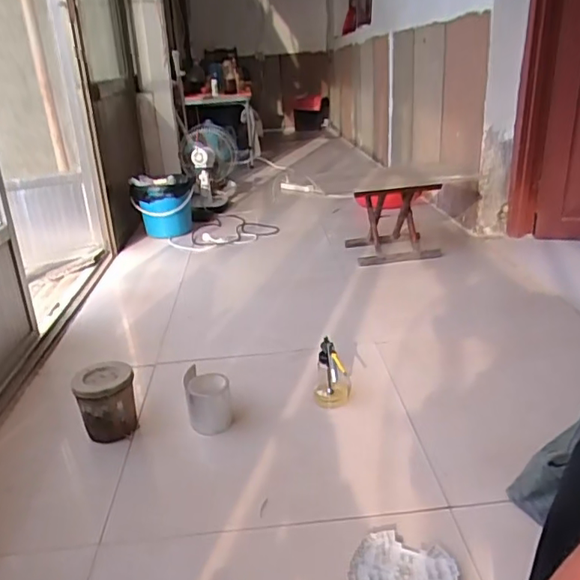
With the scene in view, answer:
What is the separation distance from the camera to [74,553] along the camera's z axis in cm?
88.0

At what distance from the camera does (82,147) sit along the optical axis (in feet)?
7.53

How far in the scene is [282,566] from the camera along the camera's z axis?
83.3 centimetres

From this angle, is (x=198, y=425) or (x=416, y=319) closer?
(x=198, y=425)

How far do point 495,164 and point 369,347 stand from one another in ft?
3.08

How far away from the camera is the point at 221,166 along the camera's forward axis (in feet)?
9.20

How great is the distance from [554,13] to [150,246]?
5.475 ft

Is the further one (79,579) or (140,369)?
(140,369)

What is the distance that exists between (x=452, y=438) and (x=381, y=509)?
247mm

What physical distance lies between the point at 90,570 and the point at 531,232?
1.86 meters

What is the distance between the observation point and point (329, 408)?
1.19 meters

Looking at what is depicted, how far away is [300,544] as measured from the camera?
86.9cm

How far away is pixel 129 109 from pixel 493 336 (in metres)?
1.95

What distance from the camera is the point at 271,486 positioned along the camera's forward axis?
969 mm

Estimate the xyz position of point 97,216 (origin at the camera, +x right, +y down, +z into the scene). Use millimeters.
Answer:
(-861, -326, 2430)

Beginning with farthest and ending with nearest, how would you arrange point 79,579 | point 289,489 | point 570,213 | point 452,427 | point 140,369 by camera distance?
1. point 570,213
2. point 140,369
3. point 452,427
4. point 289,489
5. point 79,579

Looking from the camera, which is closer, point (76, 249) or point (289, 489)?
point (289, 489)

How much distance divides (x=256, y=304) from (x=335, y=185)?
538mm

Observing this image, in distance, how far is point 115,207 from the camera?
8.470 ft

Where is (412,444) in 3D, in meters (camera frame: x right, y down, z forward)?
(0.244, 0.308, 1.083)

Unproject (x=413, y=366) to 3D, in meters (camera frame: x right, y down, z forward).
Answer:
(0.304, 0.187, 1.343)

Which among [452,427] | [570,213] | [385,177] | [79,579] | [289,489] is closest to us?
[79,579]

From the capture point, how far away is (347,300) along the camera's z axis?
162.6cm
